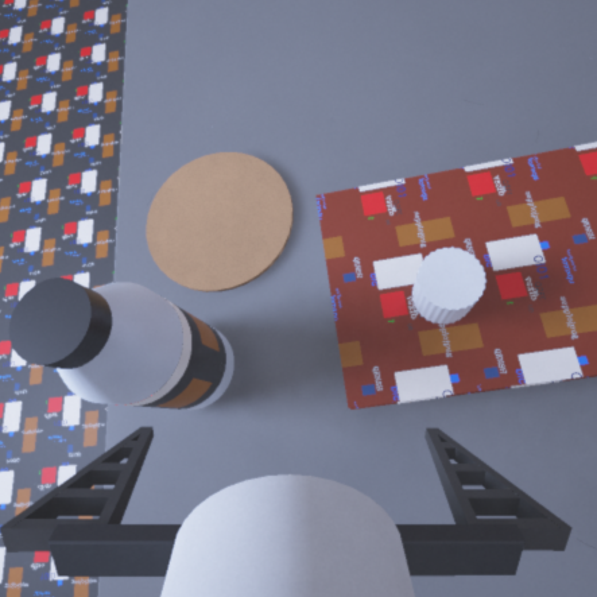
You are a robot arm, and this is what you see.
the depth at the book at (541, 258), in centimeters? 23.1 centimeters.
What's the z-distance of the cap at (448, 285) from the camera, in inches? 8.0 inches.
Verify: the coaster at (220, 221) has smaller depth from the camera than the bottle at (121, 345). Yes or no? No.
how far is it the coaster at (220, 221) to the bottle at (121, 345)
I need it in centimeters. 14.2 centimeters.
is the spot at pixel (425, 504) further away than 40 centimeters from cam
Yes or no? No.
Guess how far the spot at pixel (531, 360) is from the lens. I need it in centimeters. 21.9 centimeters.
